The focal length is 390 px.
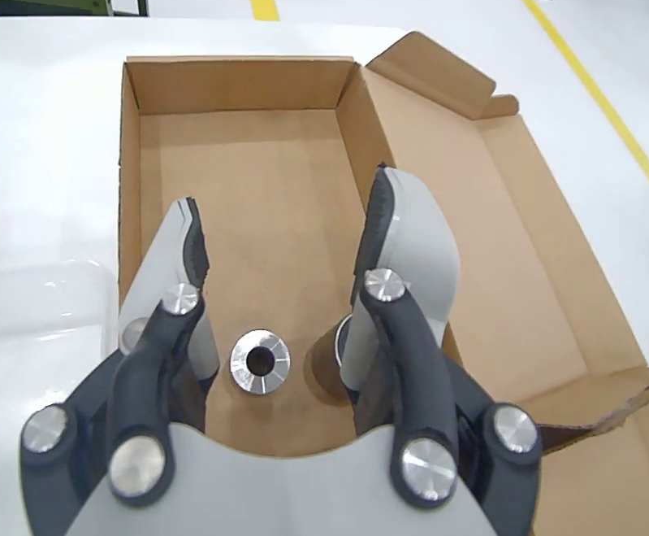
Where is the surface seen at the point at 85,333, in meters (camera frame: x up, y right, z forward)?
(-0.049, -0.177, 0.286)

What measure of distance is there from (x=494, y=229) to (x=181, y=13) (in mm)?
1318

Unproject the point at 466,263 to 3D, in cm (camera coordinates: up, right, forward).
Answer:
(0.4, 11.3, 32.0)

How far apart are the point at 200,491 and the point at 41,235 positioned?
12.79 inches

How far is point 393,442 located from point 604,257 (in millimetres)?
1460

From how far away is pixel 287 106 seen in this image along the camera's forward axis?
0.383 meters

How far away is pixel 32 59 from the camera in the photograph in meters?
0.343

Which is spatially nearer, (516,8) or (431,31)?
(431,31)

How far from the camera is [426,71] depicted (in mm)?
378

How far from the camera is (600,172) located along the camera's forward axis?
4.568 feet

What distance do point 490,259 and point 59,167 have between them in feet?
1.289

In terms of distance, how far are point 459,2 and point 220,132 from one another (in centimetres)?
178.1

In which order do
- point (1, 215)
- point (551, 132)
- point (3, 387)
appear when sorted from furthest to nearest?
point (551, 132), point (1, 215), point (3, 387)

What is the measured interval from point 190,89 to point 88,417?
0.329 meters

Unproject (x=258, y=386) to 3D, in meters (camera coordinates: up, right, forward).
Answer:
(-0.072, -0.042, 0.254)

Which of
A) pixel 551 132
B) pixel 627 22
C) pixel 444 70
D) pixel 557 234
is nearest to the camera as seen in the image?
pixel 444 70

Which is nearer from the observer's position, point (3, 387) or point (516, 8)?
point (3, 387)

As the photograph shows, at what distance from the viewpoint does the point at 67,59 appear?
0.351 meters

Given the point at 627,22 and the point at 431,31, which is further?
the point at 627,22

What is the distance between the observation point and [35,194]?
30.8 centimetres

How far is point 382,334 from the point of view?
0.086m

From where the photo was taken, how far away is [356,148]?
36.9 cm

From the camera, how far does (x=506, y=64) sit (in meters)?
1.490
